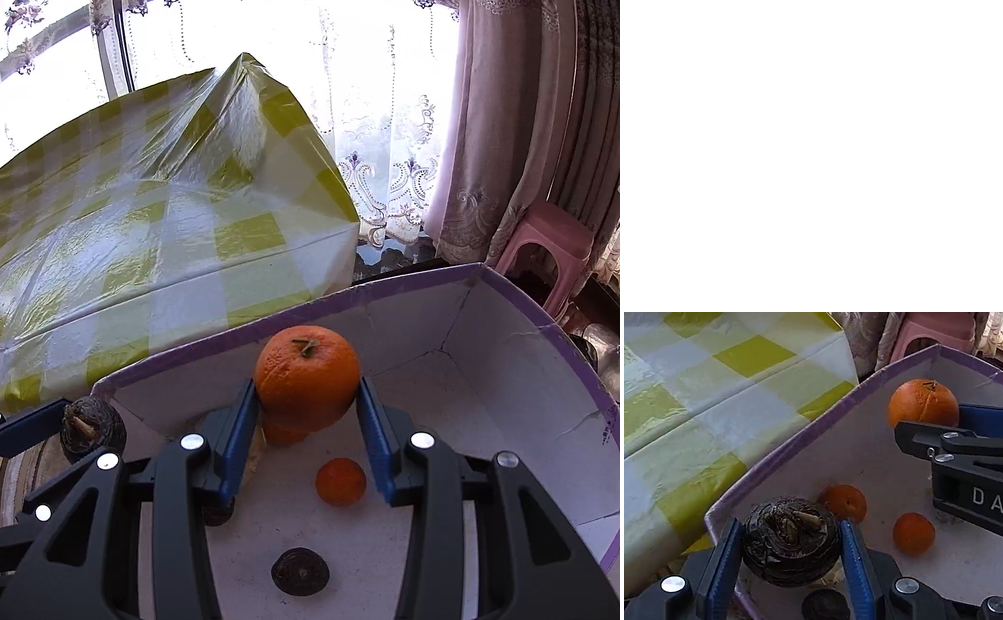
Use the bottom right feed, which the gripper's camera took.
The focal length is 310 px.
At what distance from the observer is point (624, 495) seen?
160 mm

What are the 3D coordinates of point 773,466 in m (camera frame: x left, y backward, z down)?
(0.024, -0.183, 0.000)

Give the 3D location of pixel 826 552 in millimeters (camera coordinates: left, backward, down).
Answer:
(-5, -115, 33)

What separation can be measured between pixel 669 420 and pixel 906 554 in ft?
0.748

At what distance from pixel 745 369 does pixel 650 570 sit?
0.176 m

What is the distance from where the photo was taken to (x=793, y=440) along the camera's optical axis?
19.0 centimetres

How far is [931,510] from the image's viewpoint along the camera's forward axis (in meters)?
0.298

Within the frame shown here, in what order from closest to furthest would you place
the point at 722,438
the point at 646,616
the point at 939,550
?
1. the point at 646,616
2. the point at 722,438
3. the point at 939,550

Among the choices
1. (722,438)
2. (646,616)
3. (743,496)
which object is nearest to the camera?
(646,616)

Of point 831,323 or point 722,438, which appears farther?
point 831,323

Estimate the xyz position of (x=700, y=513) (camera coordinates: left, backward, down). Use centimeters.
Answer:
(6.3, -16.3, 2.7)

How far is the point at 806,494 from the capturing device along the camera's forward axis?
9.61 inches

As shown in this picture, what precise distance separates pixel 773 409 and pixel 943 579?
0.208m

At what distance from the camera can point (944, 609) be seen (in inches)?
2.63

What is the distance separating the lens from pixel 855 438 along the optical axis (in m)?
0.265

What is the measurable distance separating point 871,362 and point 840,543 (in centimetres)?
119.3

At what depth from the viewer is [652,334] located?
28.8 cm

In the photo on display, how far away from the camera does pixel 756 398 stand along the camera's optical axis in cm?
22.3

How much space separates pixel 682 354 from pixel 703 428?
0.375ft

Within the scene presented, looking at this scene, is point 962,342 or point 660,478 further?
point 962,342

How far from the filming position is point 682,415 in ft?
0.677

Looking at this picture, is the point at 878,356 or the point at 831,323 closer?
the point at 831,323

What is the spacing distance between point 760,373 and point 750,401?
0.123 ft
